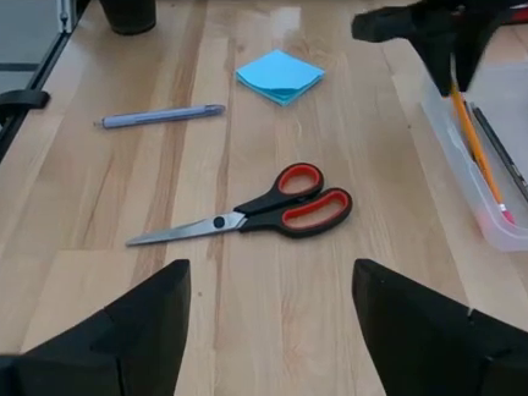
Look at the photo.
With pixel x increasing to the right, is the image centre's x minus the dark pencil at pixel column 512, row 168's x-coordinate negative or positive? negative
Suppose the picture is rotated 270 degrees clockwise. Is the orange pencil at pixel column 482, row 155 then in the bottom or top half? top
